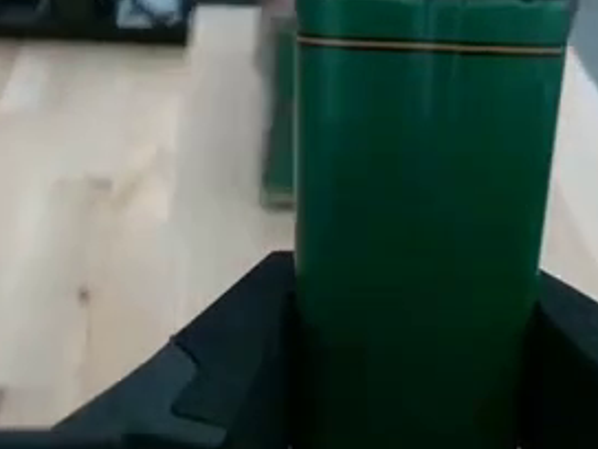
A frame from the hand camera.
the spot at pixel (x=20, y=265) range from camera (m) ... 0.419
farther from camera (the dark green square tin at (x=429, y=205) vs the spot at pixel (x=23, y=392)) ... spot at pixel (x=23, y=392)
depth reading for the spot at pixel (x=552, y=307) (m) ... 0.087
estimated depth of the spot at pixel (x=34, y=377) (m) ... 0.367
